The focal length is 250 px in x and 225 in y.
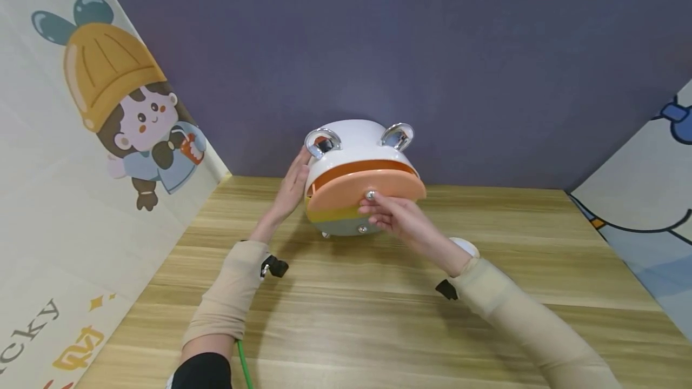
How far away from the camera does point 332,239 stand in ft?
1.97

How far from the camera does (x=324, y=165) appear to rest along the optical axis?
18.00 inches

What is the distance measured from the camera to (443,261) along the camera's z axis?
0.36m

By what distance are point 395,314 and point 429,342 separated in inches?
2.80

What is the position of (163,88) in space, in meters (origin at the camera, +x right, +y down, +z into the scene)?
(-0.368, -0.243, 0.517)

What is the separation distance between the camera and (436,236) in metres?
0.36

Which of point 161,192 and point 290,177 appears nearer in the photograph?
point 290,177

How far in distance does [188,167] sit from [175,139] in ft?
0.27

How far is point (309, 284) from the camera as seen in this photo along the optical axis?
51.8 cm

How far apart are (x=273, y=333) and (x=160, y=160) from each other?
0.44m

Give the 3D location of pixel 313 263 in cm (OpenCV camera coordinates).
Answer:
(-6.5, 16.9, 55.6)

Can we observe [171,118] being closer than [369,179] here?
No

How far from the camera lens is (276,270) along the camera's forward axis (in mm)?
465

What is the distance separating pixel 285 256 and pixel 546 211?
66.7 centimetres

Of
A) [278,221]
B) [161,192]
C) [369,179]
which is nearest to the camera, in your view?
[369,179]

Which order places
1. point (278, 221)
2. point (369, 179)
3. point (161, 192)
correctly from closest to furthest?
point (369, 179), point (278, 221), point (161, 192)

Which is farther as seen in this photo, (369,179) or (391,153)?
(391,153)

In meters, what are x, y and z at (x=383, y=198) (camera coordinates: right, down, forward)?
(0.063, 0.006, 0.395)

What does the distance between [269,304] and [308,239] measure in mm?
176

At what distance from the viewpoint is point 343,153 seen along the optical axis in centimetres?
45.2

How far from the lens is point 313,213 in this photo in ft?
1.51

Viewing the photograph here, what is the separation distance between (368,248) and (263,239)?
25.0cm

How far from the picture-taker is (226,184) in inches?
29.23
